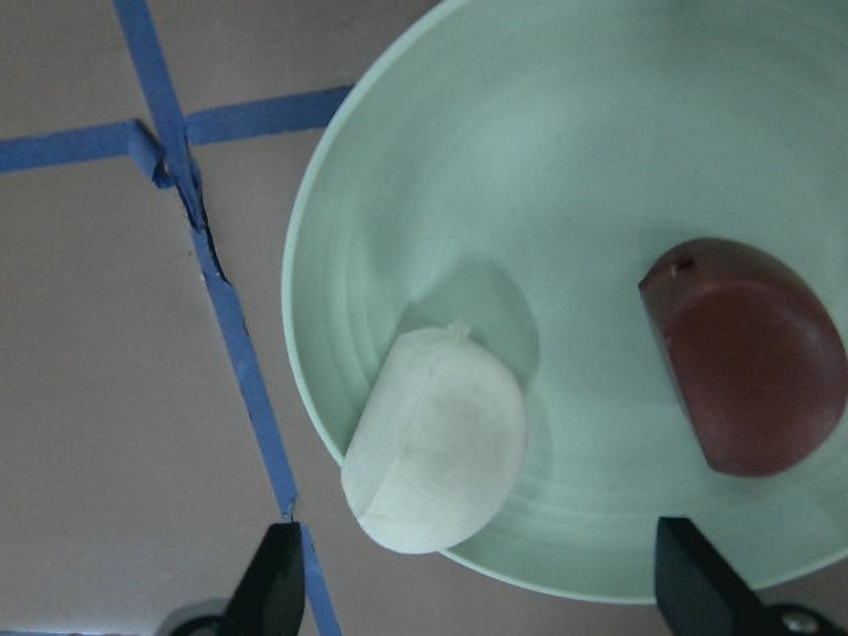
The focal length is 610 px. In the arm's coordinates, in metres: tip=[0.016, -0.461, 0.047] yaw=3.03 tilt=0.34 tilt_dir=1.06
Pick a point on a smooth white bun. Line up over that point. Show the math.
Smooth white bun: at (437, 445)
Going straight down, the gripper lands at: (478, 507)
Offset right in the image ~ -0.011 m
Offset up in the image ~ 0.020 m
Image right, in the arm's axes = (cos(yaw), sin(yaw)) = (cos(3.03), sin(3.03)) = (-0.994, 0.111)
Image up, in the arm's axes = (-sin(yaw), cos(yaw)) = (-0.111, -0.994)
Move = offset right * image right + offset up * image up = -0.011 * (-0.994, 0.111) + 0.020 * (-0.111, -0.994) = (0.009, -0.021) m
New position = tip + move = (0.016, -0.461) + (0.009, -0.021) = (0.025, -0.482) m
Length of the move = sqrt(0.009**2 + (-0.021)**2) = 0.023 m
Lined up before the move (within 0.02 m)? 0.023 >= 0.02, so no
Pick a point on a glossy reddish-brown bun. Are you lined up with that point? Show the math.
Glossy reddish-brown bun: at (747, 359)
Going straight down, the gripper lands at: (478, 507)
Offset right in the image ~ 0.063 m
Offset up in the image ~ 0.048 m
Image right, in the arm's axes = (cos(yaw), sin(yaw)) = (cos(3.03), sin(3.03)) = (-0.994, 0.111)
Image up, in the arm's axes = (-sin(yaw), cos(yaw)) = (-0.111, -0.994)
Move = offset right * image right + offset up * image up = 0.063 * (-0.994, 0.111) + 0.048 * (-0.111, -0.994) = (-0.068, -0.041) m
New position = tip + move = (0.016, -0.461) + (-0.068, -0.041) = (-0.052, -0.502) m
Length of the move = sqrt((-0.068)**2 + (-0.041)**2) = 0.079 m
Lined up (within 0.02 m)? 0.079 >= 0.02, so no
